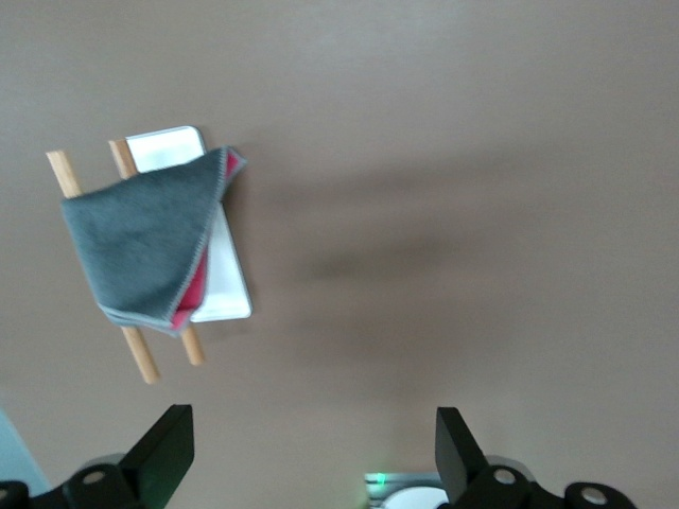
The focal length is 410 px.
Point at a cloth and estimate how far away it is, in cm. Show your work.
Pixel: (140, 230)
Edge pixels: (149, 173), (195, 307)
Span in the image = sqrt((195 - 149)^2 + (307 - 173)^2) = 142 px
Physical span ≈ 13.7 cm
Distance = focal length * physical span / span in the image = 410 * 13.7 / 142 = 39.6 cm
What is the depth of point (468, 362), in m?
0.524
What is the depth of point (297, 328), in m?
0.535
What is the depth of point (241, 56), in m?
0.417
